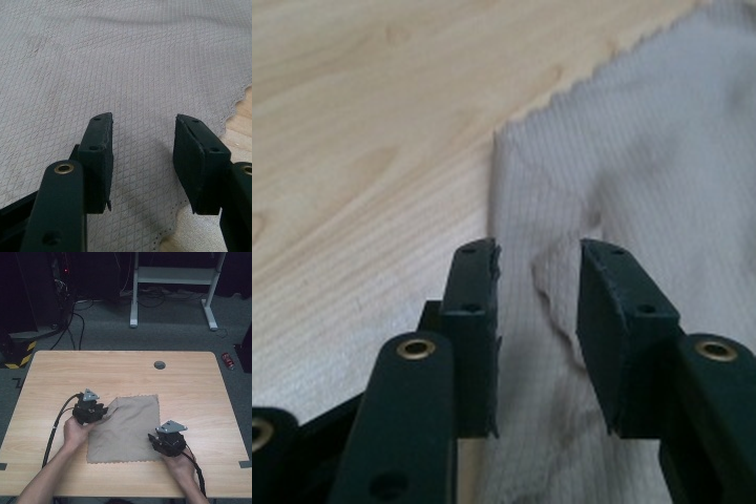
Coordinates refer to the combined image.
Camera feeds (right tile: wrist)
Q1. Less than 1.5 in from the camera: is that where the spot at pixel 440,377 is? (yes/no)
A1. No.

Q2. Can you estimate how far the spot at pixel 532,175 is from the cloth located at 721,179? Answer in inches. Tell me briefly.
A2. Best guess: 2.8 in.

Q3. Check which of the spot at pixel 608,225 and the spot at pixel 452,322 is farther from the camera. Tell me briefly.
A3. The farther one is the spot at pixel 608,225.

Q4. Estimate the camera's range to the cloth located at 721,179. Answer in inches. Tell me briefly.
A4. Somewhere near 6.8 in.

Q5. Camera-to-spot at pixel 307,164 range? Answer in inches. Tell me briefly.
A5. I'd estimate 6.3 in.

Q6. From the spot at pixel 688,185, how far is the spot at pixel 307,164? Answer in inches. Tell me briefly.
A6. They're about 5.4 in apart.

